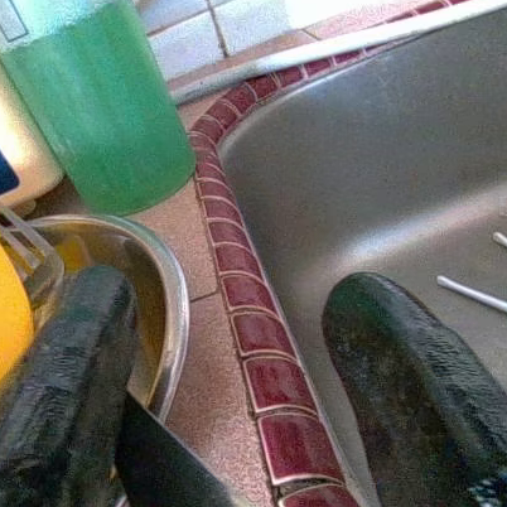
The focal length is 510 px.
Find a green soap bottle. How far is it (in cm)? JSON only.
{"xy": [62, 23], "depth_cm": 19.1}
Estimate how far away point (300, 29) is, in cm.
37.8
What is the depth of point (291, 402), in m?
0.132
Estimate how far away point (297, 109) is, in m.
0.322
